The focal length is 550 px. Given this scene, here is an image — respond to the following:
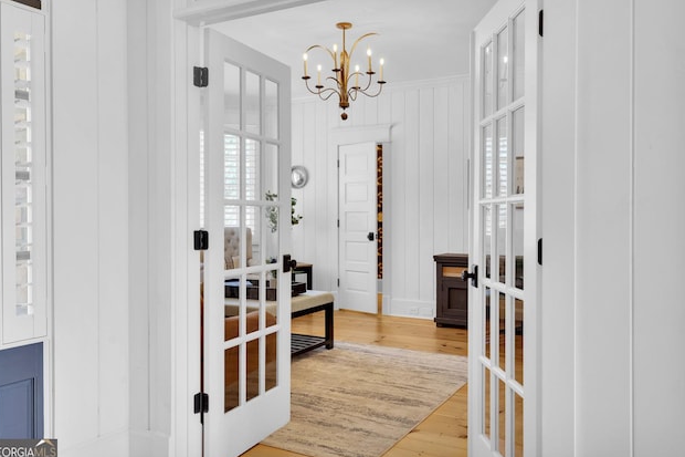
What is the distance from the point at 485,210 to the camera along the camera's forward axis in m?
2.33

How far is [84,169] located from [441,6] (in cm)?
297

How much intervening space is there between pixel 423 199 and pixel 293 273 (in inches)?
72.1

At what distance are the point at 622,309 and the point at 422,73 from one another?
199 inches

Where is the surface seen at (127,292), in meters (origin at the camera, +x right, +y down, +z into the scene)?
(-0.98, 0.29, 2.49)

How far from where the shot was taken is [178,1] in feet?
7.71

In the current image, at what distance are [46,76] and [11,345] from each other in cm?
105

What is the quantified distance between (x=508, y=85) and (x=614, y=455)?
130 cm

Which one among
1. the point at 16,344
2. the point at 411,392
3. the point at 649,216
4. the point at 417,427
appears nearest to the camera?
the point at 649,216

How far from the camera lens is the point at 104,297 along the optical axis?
2395 millimetres

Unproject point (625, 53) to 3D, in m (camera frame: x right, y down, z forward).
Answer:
(0.76, -0.47, 1.48)

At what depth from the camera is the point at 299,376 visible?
3995mm

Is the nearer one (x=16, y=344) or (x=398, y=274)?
(x=16, y=344)

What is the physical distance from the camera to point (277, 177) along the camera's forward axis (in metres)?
2.94

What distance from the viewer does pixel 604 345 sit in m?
1.53

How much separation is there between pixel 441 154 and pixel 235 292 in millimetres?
4264

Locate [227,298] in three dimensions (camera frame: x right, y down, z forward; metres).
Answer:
(-0.55, 0.33, 2.59)

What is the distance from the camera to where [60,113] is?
2210mm

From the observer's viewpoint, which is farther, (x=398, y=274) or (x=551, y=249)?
(x=398, y=274)

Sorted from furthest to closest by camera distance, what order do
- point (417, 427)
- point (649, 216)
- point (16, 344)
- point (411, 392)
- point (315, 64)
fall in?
point (315, 64), point (411, 392), point (417, 427), point (16, 344), point (649, 216)

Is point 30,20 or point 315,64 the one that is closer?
point 30,20

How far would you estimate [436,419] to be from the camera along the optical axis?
315 cm

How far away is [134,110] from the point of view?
8.05 ft
